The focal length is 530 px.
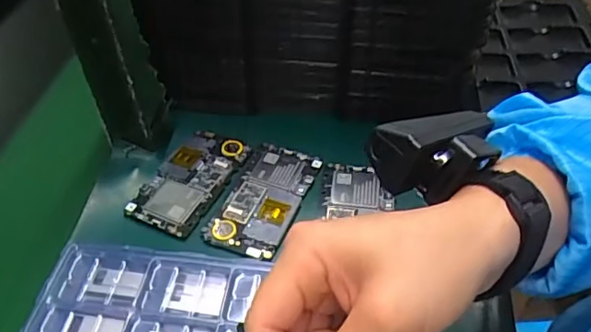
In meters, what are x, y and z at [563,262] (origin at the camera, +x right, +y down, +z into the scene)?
(0.135, 0.049, 0.270)

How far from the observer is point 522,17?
3.502 ft

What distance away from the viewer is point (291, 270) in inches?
8.19

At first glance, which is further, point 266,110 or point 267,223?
point 266,110

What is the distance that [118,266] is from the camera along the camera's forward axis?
40.3 cm

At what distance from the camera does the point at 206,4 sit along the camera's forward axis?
468mm

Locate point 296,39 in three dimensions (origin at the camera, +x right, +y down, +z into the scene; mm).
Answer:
(1, -118, 497)

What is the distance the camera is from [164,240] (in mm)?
434

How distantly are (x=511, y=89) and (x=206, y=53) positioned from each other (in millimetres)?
620

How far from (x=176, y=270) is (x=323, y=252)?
220 millimetres

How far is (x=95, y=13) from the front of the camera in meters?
0.398

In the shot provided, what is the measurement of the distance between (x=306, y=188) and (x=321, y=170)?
0.081ft

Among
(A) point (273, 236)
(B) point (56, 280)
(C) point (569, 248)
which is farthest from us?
(A) point (273, 236)

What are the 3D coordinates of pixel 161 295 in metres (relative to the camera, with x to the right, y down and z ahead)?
(-0.102, 0.098, 0.392)

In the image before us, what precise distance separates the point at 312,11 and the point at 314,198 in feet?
0.544

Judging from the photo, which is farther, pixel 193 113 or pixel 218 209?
pixel 193 113

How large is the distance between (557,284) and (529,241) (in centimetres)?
5.6

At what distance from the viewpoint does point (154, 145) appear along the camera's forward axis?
1.640 ft

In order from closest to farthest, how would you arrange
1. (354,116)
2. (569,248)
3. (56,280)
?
1. (569,248)
2. (56,280)
3. (354,116)

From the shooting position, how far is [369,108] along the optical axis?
53.2cm

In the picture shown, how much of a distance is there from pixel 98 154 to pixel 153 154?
0.052 m

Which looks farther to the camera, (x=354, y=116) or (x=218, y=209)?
(x=354, y=116)

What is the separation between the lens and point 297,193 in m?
0.477
